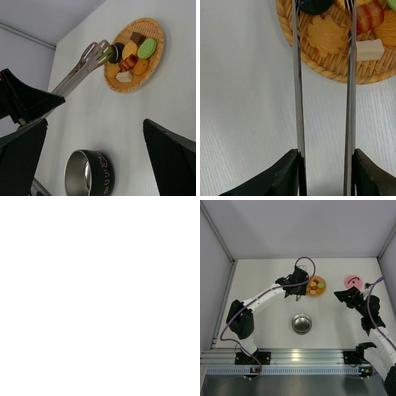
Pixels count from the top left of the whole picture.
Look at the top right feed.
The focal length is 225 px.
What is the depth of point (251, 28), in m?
0.252
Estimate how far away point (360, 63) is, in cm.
25.6
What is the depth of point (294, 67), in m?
0.261
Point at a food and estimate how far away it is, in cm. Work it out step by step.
Location: (367, 16)
Edges: (356, 22), (383, 9)
Size in pixels = sqrt((383 - 356)^2 + (22 - 9)^2) = 30 px
True size ≈ 3.1 cm
Distance from the camera = focal length * true size / size in pixels = 225 * 3.1 / 30 = 23.2 cm
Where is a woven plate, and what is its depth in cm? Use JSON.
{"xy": [378, 74], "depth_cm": 25.5}
